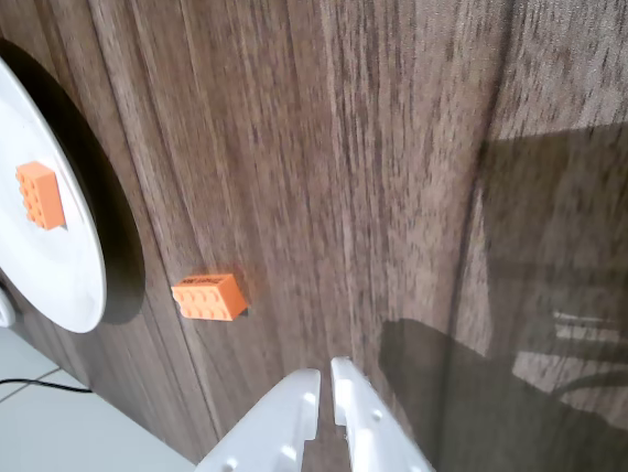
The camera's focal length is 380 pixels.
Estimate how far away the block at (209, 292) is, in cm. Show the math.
True span ~ 1.9 cm
Endpoints: (209, 275), (209, 319)
Apparent span = 319 - 275 = 44 px
Distance = focal length * true span / apparent span = 380 * 1.9 / 44 = 16.4 cm
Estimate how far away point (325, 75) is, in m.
0.107
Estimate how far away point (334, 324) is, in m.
0.145
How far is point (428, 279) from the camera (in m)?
0.115
